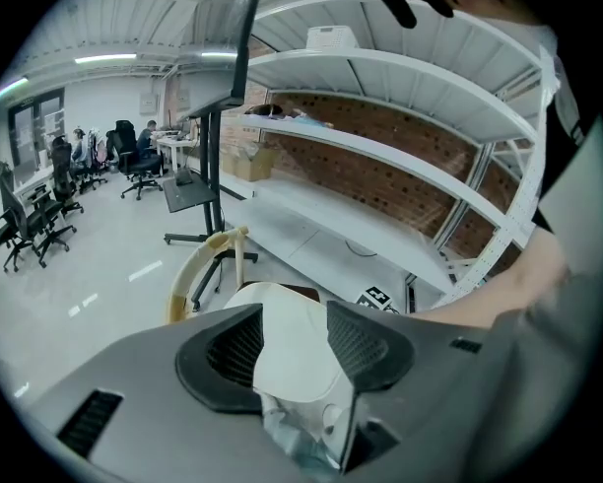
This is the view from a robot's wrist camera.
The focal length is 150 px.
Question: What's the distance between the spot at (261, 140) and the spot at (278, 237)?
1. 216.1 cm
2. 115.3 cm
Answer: 2.

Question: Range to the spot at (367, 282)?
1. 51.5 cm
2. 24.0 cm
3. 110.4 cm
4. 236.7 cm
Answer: 3.

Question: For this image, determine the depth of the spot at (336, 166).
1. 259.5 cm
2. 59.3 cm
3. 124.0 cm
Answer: 3.

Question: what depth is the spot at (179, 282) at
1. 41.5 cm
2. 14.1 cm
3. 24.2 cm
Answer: 3.

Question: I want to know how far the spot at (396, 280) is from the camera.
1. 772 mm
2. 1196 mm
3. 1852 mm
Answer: 2.

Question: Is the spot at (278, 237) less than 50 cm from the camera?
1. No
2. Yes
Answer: 1.

